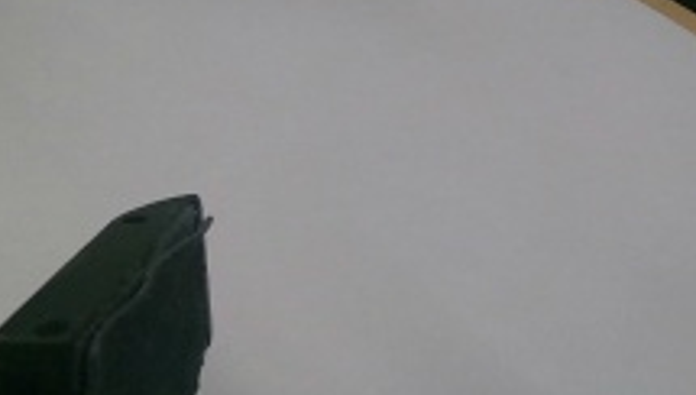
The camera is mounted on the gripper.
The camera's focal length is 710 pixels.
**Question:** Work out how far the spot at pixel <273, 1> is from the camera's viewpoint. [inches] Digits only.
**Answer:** 11.7

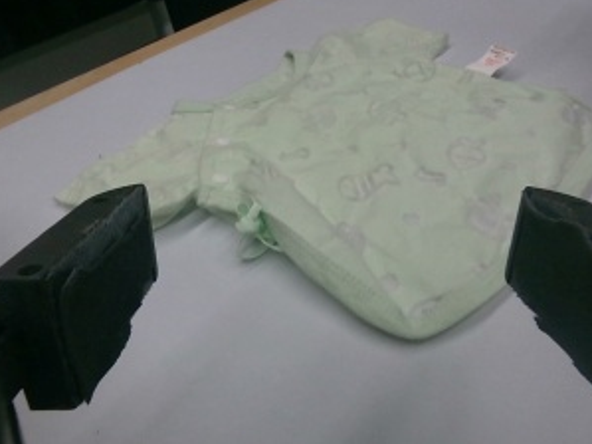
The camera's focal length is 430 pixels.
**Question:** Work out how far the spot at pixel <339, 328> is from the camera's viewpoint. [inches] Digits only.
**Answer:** 6.6

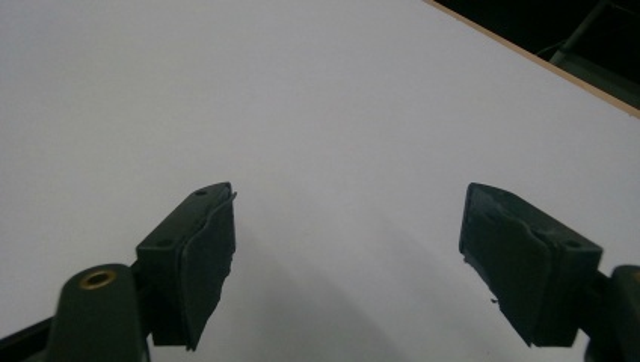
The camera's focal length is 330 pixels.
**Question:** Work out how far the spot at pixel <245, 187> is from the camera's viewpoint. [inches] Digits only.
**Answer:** 5.8

